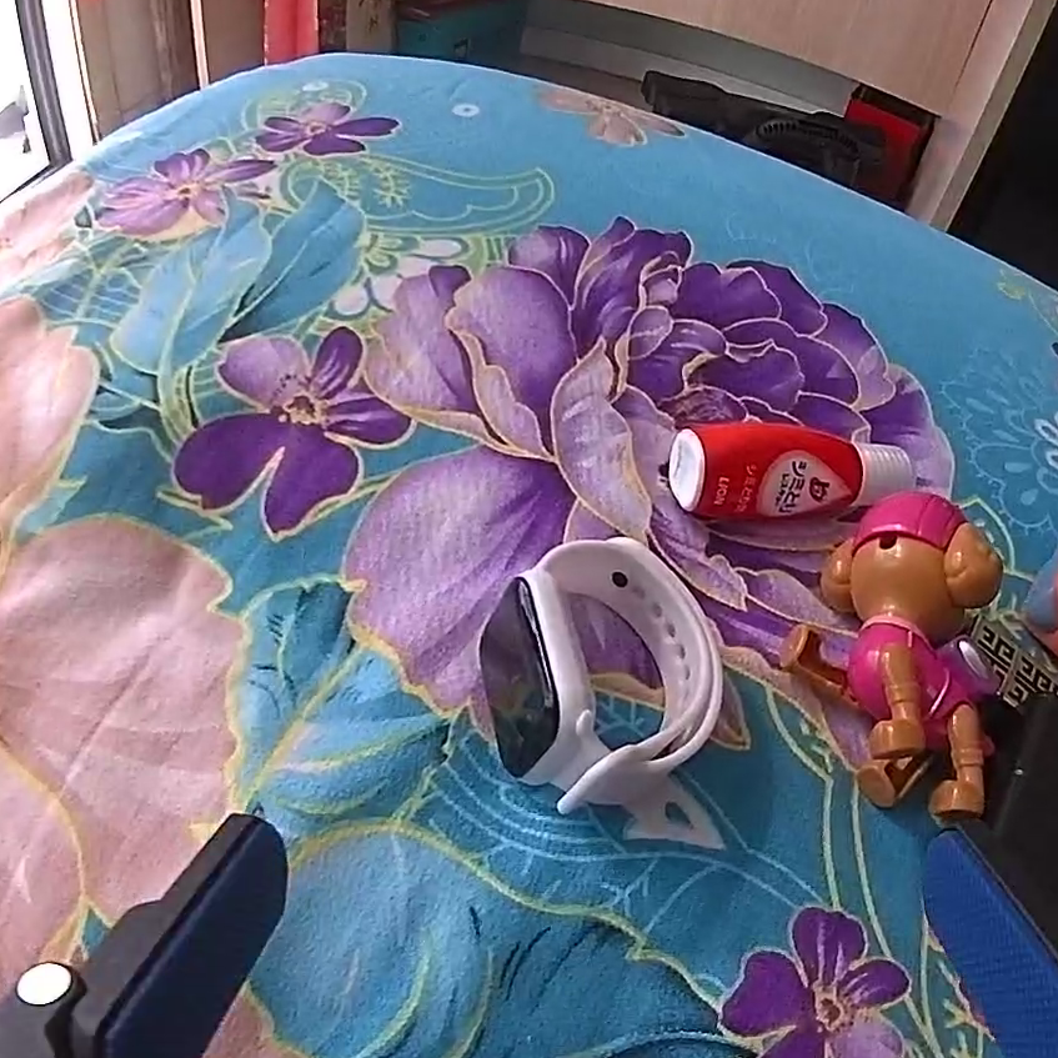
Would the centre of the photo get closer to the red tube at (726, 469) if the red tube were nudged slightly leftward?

yes

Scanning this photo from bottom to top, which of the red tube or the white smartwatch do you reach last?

the red tube

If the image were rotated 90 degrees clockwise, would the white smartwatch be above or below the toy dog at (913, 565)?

above

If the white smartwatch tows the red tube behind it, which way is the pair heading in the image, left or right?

left

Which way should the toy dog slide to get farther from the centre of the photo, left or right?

right

